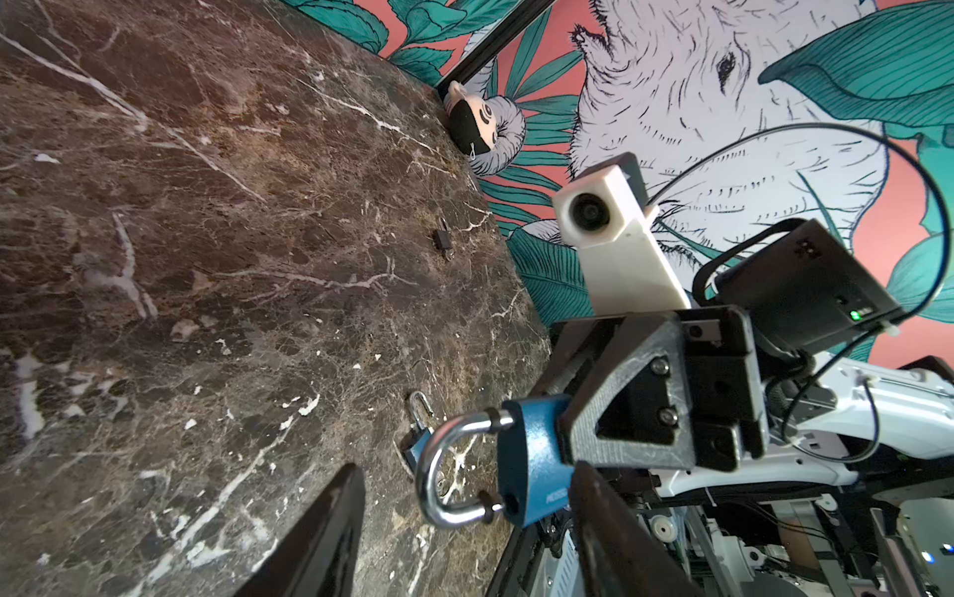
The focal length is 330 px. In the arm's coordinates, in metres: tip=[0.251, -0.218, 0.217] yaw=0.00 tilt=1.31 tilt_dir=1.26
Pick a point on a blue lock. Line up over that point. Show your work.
Blue lock: at (534, 475)
Where the gripper would land: (442, 486)
Offset right in the image ≈ 0.031 m
Offset up in the image ≈ 0.005 m
Image right, in the arm's axes = (cos(yaw), sin(yaw)) = (cos(0.00), sin(0.00)) = (1.000, 0.000)
Image up, in the arm's axes = (-sin(yaw), cos(yaw)) = (0.000, 1.000)
Move = offset right * image right + offset up * image up = 0.031 * (1.000, 0.000) + 0.005 * (0.000, 1.000) = (0.031, 0.005) m
Goal = tip + move = (0.251, -0.218) + (0.031, 0.005) = (0.282, -0.213) m
Length of the move = sqrt(0.031^2 + 0.005^2) = 0.031 m
Already lined up (within 0.02 m)? 0.031 >= 0.02, so no
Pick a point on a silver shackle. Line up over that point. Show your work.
Silver shackle: at (485, 421)
Where the gripper would land: (442, 486)
Offset right in the image ≈ 0.007 m
Offset up in the image ≈ 0.017 m
Image right, in the arm's axes = (cos(yaw), sin(yaw)) = (cos(0.00), sin(0.00)) = (1.000, 0.000)
Image up, in the arm's axes = (-sin(yaw), cos(yaw)) = (0.000, 1.000)
Move = offset right * image right + offset up * image up = 0.007 * (1.000, 0.000) + 0.017 * (0.000, 1.000) = (0.007, 0.017) m
Goal = tip + move = (0.251, -0.218) + (0.007, 0.017) = (0.258, -0.201) m
Length of the move = sqrt(0.007^2 + 0.017^2) = 0.018 m
Already lined up (within 0.02 m)? 0.018 < 0.02, so yes
